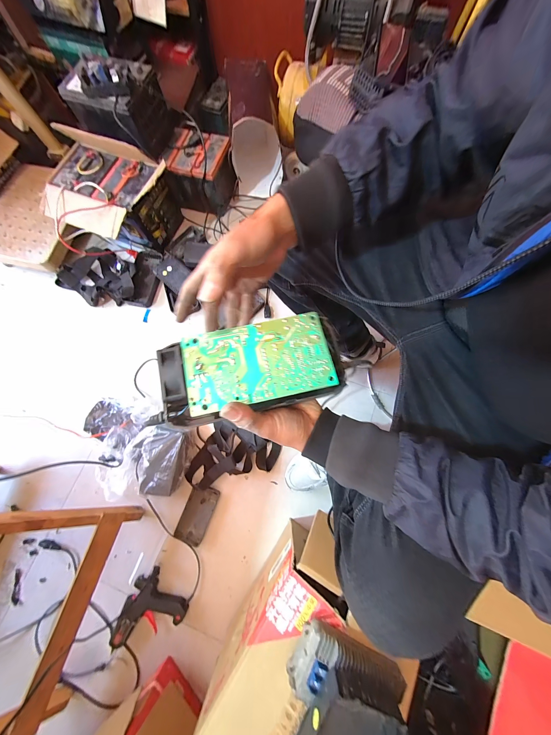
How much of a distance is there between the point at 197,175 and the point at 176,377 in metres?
0.880

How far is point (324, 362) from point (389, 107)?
0.267 metres

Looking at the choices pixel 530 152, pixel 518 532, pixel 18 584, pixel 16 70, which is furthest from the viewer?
pixel 16 70

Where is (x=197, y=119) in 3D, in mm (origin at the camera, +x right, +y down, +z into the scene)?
(-303, -968, 962)

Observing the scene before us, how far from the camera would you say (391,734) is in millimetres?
324

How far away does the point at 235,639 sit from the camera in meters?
0.521

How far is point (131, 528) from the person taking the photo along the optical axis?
2.354ft

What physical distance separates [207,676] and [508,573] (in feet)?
2.626

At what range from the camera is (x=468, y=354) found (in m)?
0.339

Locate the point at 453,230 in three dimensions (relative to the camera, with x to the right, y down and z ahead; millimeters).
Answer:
(263, -202, 364)

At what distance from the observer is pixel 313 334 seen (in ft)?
0.934

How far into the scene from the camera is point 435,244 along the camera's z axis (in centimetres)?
35.4

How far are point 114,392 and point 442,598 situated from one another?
0.910m

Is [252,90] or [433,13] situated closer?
[433,13]

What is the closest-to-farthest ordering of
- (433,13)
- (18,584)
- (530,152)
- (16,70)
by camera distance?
(530,152) → (433,13) → (18,584) → (16,70)

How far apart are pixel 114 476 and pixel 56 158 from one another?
46.38 inches

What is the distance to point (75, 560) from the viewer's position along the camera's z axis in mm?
708

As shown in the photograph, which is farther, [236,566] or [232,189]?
[232,189]

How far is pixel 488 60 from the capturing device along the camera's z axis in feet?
0.632

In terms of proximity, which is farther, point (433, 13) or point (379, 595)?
point (433, 13)

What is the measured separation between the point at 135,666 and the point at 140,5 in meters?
1.850

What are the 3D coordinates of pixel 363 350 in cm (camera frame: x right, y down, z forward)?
(24.6, -4.8, 69.4)

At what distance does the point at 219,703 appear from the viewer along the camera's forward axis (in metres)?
0.400
